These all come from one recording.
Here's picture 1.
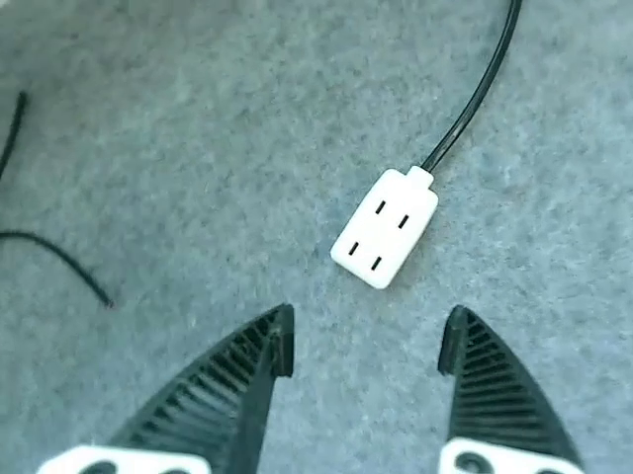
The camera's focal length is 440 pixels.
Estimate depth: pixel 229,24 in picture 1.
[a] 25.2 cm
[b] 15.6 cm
[a]
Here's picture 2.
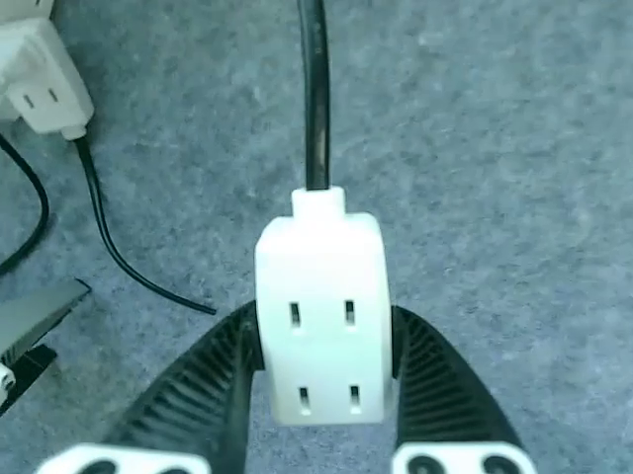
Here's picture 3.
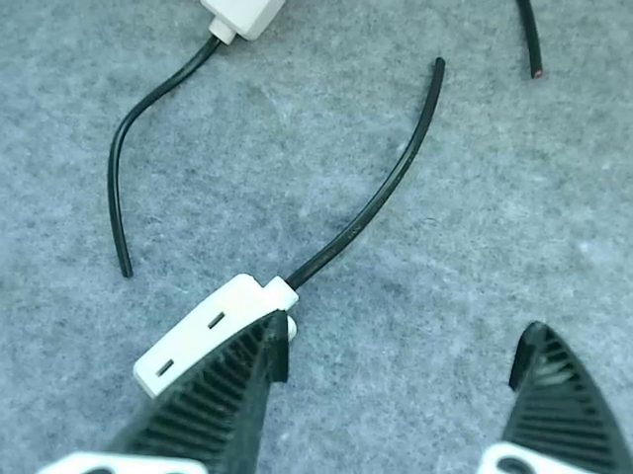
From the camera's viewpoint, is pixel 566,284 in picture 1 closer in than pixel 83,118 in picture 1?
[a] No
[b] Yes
[b]
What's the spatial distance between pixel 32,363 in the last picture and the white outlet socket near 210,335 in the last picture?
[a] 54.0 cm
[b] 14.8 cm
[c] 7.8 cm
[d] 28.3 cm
[c]
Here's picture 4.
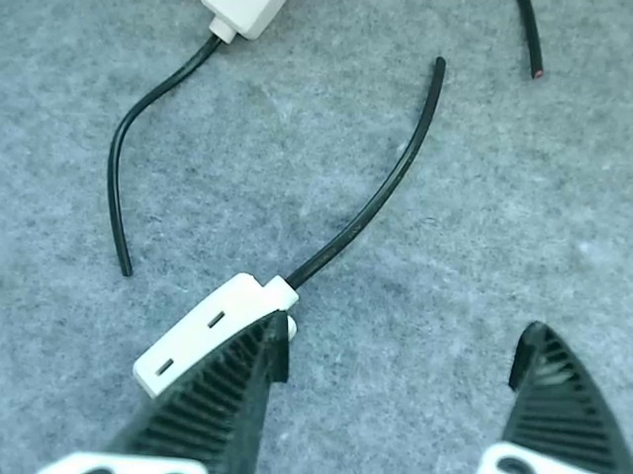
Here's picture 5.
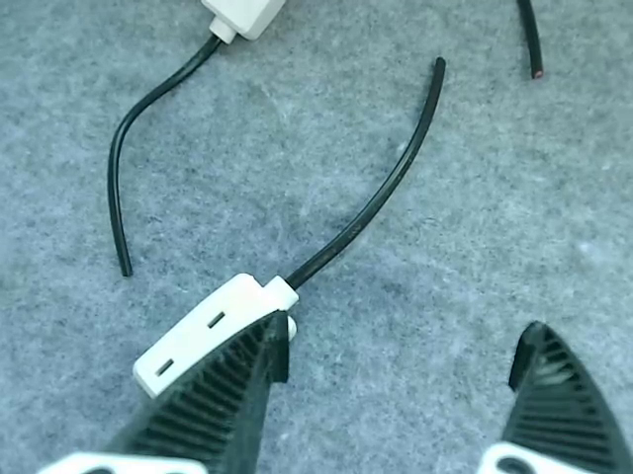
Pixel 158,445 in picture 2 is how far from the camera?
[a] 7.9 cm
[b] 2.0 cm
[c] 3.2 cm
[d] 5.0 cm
[a]
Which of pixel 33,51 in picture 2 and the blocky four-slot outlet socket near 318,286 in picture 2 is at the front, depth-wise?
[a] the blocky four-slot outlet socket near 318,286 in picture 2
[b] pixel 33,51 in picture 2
[a]
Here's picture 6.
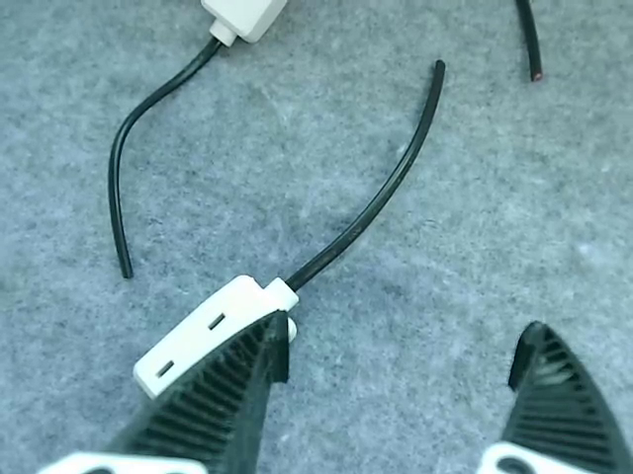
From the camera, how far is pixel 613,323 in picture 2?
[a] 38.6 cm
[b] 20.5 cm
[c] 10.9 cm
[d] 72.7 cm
[b]
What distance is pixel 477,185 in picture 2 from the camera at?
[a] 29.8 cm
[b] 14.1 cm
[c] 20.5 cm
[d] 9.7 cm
[c]
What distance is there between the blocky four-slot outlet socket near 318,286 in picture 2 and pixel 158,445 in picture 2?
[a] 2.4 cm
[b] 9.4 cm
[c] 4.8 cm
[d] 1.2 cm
[c]
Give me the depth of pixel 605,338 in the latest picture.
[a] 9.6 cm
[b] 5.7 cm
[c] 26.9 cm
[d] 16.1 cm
[d]
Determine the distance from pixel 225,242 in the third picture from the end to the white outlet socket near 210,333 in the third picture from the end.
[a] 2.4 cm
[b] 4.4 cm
[b]
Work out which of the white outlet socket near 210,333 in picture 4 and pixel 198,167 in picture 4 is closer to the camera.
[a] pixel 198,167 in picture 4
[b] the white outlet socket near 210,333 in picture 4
[b]
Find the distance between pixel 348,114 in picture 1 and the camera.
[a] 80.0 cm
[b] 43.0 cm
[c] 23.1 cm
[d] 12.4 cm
[c]
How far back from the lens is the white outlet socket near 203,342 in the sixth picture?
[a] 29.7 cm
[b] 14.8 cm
[b]
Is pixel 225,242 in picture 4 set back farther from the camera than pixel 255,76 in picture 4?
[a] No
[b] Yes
[a]
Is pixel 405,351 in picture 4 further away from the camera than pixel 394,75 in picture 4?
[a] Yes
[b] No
[b]
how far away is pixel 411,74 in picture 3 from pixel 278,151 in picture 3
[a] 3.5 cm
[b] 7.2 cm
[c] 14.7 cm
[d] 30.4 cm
[b]
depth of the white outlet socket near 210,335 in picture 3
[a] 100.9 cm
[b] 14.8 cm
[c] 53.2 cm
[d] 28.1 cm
[b]
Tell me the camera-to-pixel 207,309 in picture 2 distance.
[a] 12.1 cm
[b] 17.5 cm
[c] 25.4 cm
[c]
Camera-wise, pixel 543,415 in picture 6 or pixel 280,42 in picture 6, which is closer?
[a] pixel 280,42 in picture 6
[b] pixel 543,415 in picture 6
[b]
